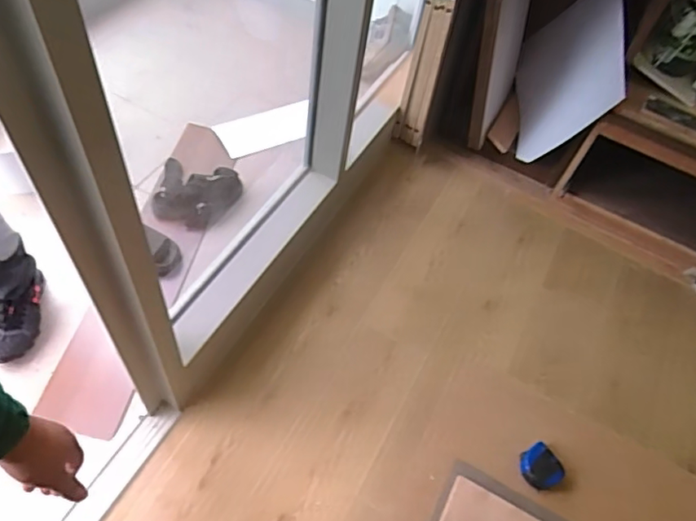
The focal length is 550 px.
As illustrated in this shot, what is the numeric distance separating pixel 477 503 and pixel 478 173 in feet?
3.46

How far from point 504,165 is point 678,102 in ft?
1.65

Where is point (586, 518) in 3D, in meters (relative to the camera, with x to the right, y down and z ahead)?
(0.449, 0.486, 1.031)

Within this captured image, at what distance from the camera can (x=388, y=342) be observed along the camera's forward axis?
4.581 ft

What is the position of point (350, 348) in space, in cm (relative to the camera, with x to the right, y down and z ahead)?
(0.5, 22.4, 138.6)

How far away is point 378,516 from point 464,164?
1.09 metres

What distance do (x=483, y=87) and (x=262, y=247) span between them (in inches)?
33.14

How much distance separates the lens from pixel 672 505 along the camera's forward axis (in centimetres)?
104.6

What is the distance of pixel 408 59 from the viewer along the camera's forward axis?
1.66m

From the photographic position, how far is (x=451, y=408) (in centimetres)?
120.5

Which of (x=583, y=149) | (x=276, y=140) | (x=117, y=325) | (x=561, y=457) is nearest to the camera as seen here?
(x=117, y=325)

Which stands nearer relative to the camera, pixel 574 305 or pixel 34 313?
pixel 34 313

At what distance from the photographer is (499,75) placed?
1.64 meters

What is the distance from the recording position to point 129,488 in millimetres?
1138

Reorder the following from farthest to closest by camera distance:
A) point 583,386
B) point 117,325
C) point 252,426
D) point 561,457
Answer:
1. point 583,386
2. point 252,426
3. point 561,457
4. point 117,325

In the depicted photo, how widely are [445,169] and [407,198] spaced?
0.606 ft

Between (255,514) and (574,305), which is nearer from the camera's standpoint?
(255,514)

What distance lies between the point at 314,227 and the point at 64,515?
0.86 metres

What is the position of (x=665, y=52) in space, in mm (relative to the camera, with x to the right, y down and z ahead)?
(811, -532, 1399)

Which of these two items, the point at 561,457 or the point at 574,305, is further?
the point at 574,305

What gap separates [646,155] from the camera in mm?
1515

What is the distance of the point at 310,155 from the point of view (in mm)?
1531

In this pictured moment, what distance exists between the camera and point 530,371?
140.4 centimetres
